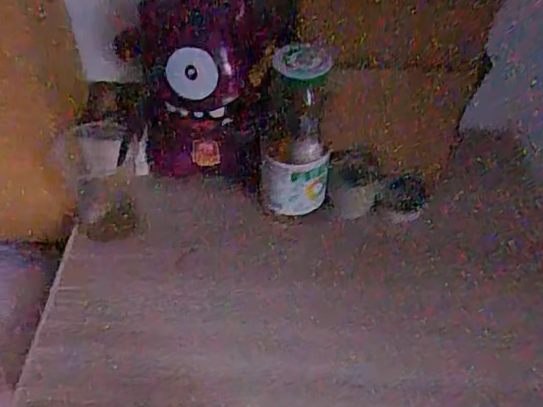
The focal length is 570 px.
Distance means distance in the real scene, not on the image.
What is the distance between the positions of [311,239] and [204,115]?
15.6cm

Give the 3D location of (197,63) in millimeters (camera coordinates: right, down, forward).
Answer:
(-58, -110, 449)

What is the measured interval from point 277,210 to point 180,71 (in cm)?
14.5

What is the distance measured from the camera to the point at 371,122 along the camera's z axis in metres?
0.469

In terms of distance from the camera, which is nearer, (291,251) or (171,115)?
(171,115)

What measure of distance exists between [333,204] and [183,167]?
142 millimetres

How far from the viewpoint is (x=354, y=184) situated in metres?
0.503

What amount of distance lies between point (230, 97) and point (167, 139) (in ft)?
0.251

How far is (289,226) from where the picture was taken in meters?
0.530

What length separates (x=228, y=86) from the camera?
0.450 metres

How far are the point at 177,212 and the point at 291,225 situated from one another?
4.54 inches

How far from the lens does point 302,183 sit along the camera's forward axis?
48.9cm

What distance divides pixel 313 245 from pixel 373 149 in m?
0.112

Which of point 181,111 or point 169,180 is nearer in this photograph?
point 181,111

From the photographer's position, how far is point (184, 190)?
54.5 centimetres

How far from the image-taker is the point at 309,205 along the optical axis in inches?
20.24

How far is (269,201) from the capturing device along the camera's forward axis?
506 millimetres

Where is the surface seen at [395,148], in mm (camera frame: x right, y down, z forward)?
(109, -48, 505)

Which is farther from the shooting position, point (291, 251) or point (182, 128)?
point (291, 251)

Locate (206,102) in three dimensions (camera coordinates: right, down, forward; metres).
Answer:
(-0.053, -0.083, 0.471)

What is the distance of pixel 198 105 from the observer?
0.472m
